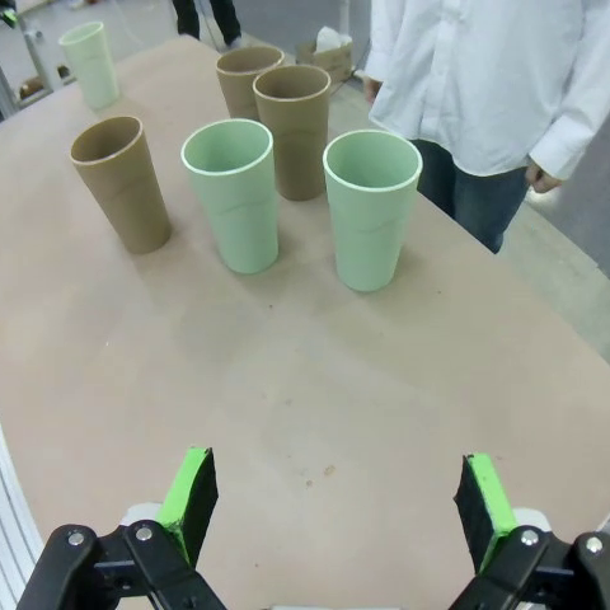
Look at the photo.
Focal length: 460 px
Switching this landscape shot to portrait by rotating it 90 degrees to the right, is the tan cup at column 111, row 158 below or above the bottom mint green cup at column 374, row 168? above
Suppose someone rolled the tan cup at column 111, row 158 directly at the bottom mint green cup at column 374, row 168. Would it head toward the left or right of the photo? right
